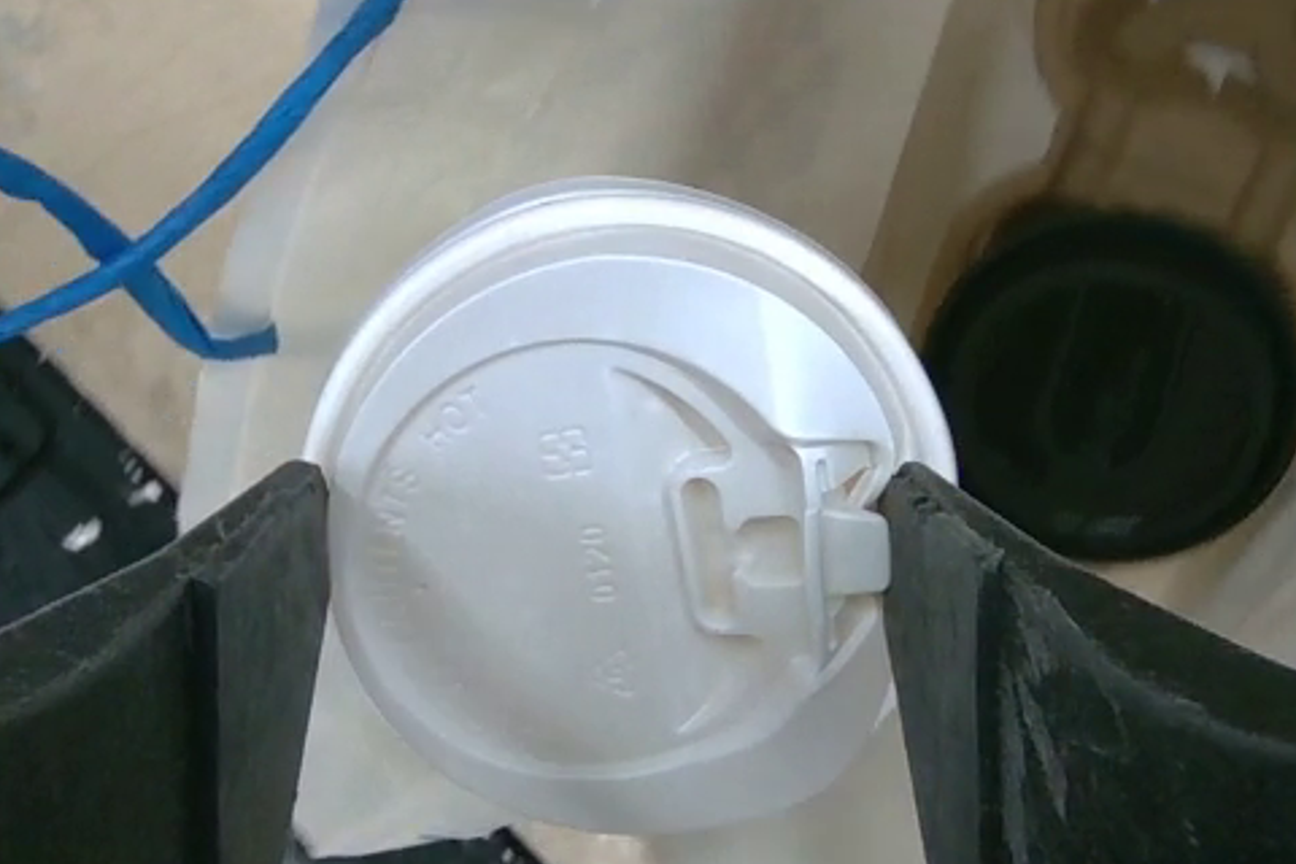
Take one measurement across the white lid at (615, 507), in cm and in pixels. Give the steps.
Actual span ≈ 8.5 cm
Endpoints: (533, 817), (699, 196)
Apparent span = sqrt((699 - 533)^2 + (817 - 196)^2) = 643 px
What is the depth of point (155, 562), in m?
0.108
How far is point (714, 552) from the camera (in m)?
0.144
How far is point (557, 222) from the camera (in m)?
0.138
